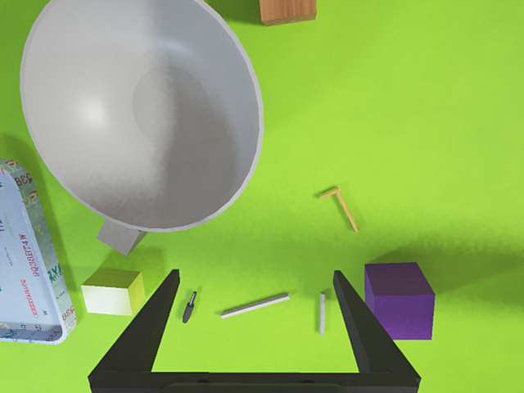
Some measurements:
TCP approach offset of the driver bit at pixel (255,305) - 11cm
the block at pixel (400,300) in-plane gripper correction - Right 11cm / down 7cm
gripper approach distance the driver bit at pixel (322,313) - 10cm
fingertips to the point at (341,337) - 21cm
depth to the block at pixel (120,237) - 29cm
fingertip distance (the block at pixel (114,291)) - 20cm
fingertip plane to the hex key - 11cm
